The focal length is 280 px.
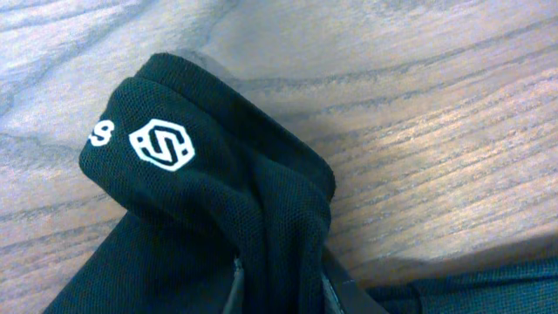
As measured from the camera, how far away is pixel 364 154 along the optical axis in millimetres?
111

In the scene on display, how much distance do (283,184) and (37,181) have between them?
0.100 meters

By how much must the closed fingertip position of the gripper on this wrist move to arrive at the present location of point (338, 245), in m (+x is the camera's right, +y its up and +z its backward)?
(0.022, 0.001, -0.009)

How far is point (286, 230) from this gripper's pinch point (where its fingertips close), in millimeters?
9

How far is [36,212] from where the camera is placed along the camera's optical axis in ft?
0.362

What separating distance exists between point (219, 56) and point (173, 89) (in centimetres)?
2.9

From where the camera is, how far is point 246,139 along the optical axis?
0.114m

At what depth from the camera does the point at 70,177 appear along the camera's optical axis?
0.371 feet

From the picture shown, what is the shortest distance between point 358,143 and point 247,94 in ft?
0.164

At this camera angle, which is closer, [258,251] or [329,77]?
[258,251]

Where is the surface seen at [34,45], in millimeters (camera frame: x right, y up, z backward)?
(-112, 51, -127)

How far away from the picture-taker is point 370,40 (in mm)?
122

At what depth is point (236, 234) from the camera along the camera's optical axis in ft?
0.324

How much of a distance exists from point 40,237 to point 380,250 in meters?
0.130

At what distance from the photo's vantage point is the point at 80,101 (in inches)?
4.74

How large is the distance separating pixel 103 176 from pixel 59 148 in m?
0.033

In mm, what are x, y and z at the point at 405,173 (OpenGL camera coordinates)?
(48, -6, -109)

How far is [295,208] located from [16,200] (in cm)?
11.1

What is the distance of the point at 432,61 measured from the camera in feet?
0.391

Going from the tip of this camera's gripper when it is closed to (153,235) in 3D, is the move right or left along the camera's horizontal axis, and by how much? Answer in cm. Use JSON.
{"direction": "left", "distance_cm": 4.7}

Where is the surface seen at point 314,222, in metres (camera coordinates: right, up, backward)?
(0.011, -0.023, -0.098)

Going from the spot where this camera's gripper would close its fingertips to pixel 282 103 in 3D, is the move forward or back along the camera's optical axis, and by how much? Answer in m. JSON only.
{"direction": "forward", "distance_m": 0.022}

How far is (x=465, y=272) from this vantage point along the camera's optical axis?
101mm
